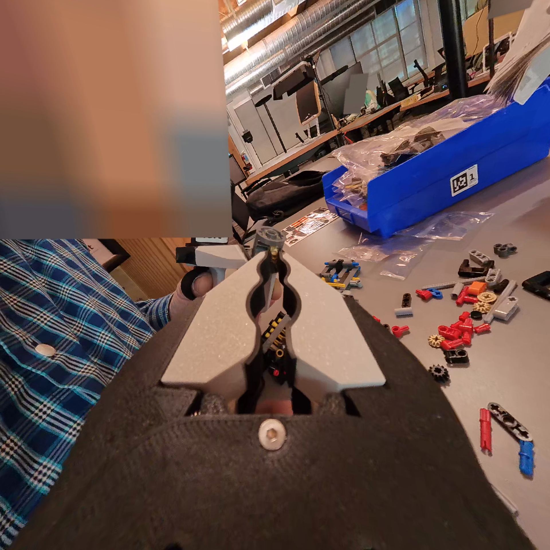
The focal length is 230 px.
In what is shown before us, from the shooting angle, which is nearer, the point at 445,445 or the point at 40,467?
the point at 445,445

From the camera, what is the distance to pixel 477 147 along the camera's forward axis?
31.9 cm

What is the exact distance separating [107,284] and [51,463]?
183mm

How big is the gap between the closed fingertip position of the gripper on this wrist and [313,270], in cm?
26.3

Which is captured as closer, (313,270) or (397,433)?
(397,433)

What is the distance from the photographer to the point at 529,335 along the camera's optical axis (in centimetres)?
17.4

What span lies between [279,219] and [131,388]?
753 mm

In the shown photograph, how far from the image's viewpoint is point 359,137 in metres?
4.661

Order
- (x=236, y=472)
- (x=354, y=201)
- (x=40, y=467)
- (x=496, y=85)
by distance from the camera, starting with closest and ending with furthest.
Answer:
(x=236, y=472)
(x=40, y=467)
(x=496, y=85)
(x=354, y=201)

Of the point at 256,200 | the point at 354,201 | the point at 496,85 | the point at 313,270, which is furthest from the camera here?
the point at 256,200

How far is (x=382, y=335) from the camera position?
0.257ft

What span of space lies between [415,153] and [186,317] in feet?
1.285

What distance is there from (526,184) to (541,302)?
23.5 centimetres

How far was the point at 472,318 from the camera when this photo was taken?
204 millimetres

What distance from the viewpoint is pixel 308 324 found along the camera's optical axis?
0.082 m

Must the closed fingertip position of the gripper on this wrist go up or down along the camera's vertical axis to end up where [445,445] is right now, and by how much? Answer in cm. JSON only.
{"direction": "down", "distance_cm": 5.3}

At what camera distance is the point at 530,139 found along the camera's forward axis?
12.83 inches

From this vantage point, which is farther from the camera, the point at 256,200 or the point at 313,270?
the point at 256,200

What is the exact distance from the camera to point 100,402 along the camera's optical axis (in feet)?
0.193

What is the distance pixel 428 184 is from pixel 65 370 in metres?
0.456

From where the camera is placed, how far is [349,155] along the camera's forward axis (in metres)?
0.436

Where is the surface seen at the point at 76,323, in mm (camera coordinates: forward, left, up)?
(203, 175, -43)

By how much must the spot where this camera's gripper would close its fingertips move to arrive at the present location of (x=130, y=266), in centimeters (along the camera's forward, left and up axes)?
(46.5, 38.6, 0.9)

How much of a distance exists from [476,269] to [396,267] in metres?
0.083

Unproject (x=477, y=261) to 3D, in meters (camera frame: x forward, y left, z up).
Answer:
(0.249, -0.218, 0.015)

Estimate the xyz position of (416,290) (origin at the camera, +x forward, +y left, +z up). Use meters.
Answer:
(0.260, -0.159, -0.017)

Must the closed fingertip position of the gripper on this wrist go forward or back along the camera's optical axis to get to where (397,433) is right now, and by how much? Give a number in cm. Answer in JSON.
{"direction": "back", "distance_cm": 9.9}
